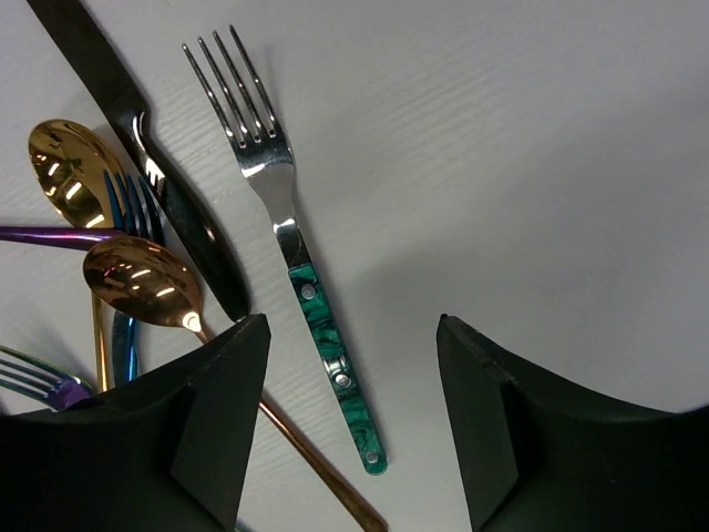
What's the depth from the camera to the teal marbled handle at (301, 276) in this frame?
I'd estimate 19.5 centimetres.
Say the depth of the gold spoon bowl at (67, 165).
That's 17.5 centimetres.
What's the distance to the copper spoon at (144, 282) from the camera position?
About 18.4 centimetres.
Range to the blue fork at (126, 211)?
18.7 centimetres from the camera.
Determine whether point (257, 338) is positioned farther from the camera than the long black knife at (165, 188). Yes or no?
no
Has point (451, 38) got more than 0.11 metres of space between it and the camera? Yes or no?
yes
